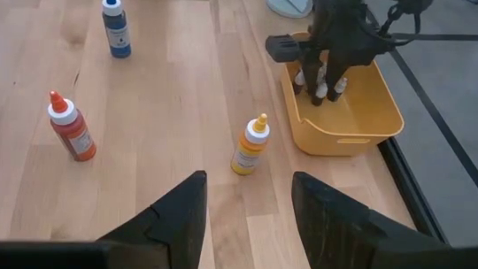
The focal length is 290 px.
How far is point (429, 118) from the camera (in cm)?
170.5
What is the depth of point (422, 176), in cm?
146.6
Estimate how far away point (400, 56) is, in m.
2.013
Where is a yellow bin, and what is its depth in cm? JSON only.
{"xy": [359, 114], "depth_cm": 47.7}
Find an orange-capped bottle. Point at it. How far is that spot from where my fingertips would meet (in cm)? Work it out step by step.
Where the fingertips would meet: at (250, 188), depth ≈ 10.9 cm
Orange-capped bottle: at (66, 118), depth ≈ 31.5 cm
Forward = object depth - fingertip depth = 31.5 - 10.9 = 20.6 cm
Right of the fingertips ≈ -18.2 cm
Down from the fingertips ≈ -4.2 cm
Distance = √(forward² + right² + down²) = √(20.6² + (-18.2)² + (-4.2)²) = 27.8 cm
